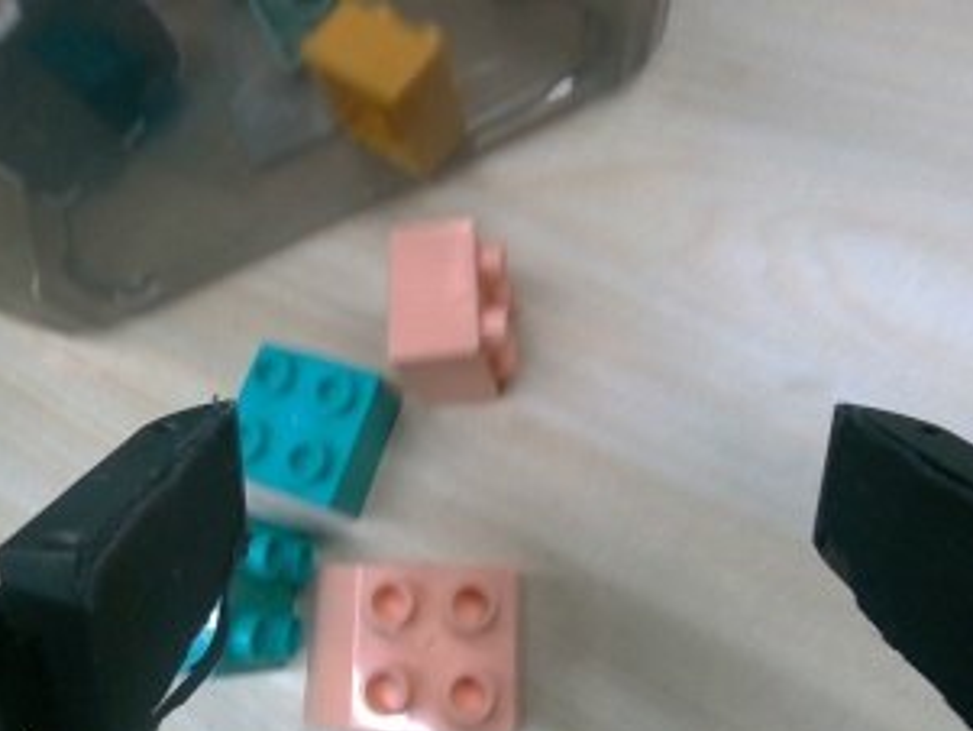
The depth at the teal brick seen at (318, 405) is 6 inches.
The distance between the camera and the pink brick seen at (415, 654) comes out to 5 inches.
